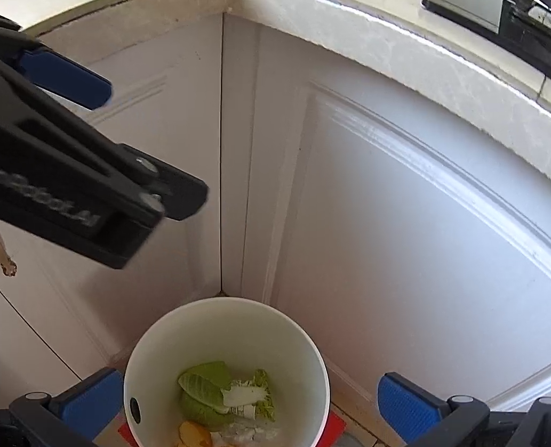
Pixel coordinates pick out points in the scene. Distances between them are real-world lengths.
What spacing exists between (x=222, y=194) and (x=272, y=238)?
118mm

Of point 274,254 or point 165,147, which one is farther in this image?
point 274,254

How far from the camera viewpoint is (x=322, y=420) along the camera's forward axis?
1.318 ft

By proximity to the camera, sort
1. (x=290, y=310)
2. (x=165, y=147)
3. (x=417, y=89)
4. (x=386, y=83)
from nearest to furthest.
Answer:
(x=417, y=89) → (x=386, y=83) → (x=165, y=147) → (x=290, y=310)

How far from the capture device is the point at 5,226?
1.161ft

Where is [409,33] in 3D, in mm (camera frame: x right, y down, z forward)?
(102, -147, 266)

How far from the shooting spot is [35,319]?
46.3cm

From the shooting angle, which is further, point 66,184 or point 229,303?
point 229,303

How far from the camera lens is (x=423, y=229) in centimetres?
42.2

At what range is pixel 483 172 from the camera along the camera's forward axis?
33.0 cm

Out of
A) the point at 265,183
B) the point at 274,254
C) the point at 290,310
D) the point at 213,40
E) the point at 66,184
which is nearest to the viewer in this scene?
the point at 66,184

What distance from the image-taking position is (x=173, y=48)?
41.5 centimetres

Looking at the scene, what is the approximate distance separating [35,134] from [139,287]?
60.6 centimetres

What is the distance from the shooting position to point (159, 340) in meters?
0.481

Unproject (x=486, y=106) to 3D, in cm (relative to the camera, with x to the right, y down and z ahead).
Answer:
(15.5, -9.1, 25.7)

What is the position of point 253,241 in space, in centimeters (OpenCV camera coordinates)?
(-4.0, 3.1, 70.6)

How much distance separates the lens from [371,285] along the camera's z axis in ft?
1.777

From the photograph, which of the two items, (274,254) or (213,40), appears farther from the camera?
(274,254)

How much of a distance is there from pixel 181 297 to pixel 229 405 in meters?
0.278

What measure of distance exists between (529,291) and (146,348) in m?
0.452

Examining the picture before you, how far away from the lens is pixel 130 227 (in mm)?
95

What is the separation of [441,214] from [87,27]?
37.2cm

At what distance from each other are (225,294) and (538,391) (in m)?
0.703
